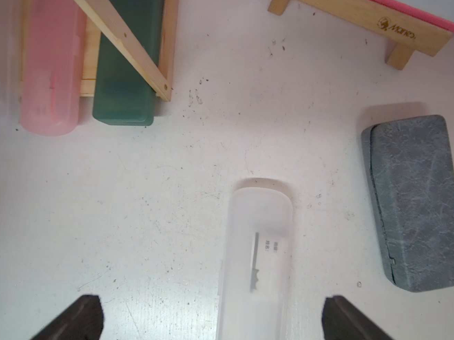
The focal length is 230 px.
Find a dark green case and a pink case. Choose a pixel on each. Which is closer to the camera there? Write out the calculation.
Dark green case: pixel (124, 97), depth ≈ 27.7 cm
Pink case: pixel (58, 19), depth ≈ 31.4 cm
Comparison: 27.7 < 31.4
Closer: dark green case
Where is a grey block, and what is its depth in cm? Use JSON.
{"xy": [407, 154], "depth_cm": 23.3}
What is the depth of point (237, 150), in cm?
29.8
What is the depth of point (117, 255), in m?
0.310
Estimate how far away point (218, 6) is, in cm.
32.1
